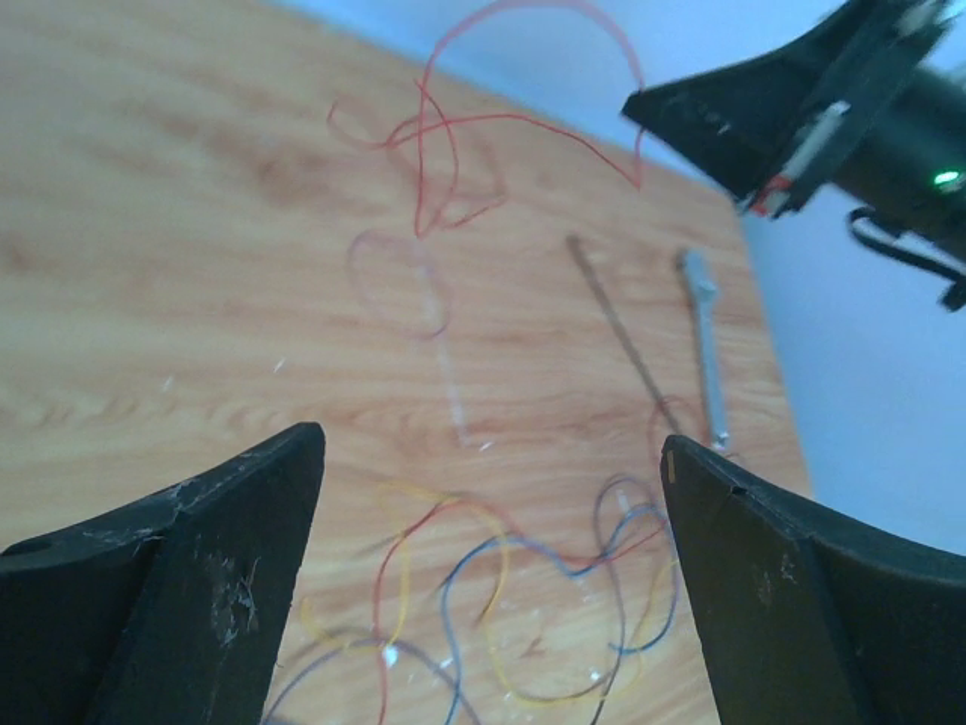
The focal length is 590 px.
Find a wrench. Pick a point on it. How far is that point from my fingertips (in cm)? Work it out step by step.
Where the fingertips would meet: at (489, 441), depth ≈ 14.9 cm
Wrench: at (702, 287), depth ≈ 70.9 cm
Forward = object depth − fingertip depth = 70.9 − 14.9 = 56.0 cm
Right of the fingertips ≈ 25.4 cm
Down from the fingertips ≈ -11.5 cm
Distance = √(forward² + right² + down²) = √(56.0² + 25.4² + (-11.5)²) = 62.6 cm
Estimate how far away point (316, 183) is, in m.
0.43
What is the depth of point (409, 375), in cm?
42.9
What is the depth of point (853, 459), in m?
0.79
